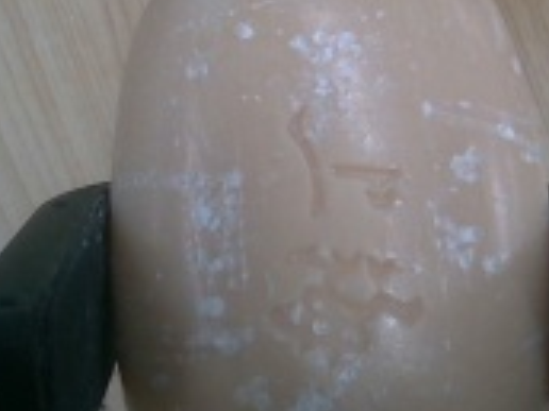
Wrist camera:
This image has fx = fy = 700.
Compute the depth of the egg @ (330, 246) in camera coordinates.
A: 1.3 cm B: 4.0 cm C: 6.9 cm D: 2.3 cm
C
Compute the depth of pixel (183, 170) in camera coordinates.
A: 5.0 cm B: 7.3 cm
B
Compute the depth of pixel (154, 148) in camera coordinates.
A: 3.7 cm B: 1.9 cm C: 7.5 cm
C
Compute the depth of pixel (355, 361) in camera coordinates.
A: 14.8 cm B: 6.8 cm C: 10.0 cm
B
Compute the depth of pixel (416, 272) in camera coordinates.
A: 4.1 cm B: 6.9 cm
B
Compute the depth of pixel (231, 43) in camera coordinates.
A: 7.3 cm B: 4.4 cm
A
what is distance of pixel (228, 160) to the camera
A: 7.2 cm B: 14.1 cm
A
